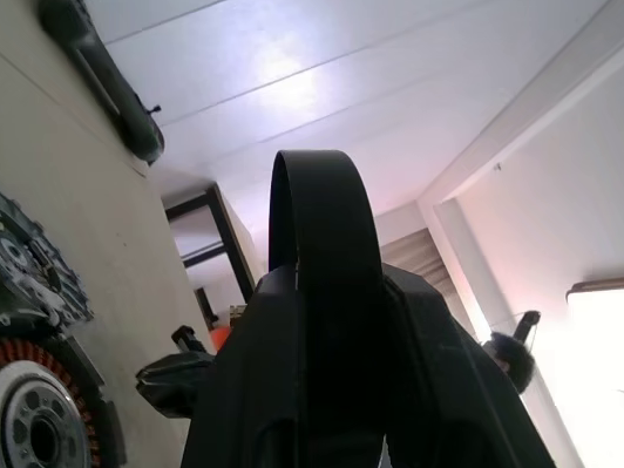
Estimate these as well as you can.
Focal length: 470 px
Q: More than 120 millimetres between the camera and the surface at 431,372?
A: No.
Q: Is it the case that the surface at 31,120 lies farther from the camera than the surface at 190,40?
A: No.
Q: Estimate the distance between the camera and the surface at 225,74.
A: Somewhere near 1065 millimetres.
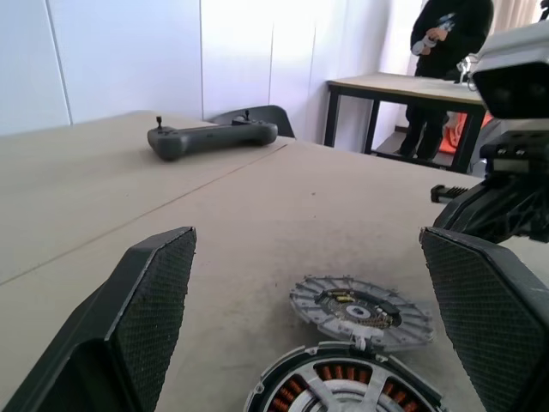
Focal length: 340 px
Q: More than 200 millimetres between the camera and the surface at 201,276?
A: Yes.
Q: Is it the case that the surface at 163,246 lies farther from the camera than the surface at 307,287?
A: No.
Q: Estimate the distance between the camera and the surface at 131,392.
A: Somewhere near 63 millimetres.
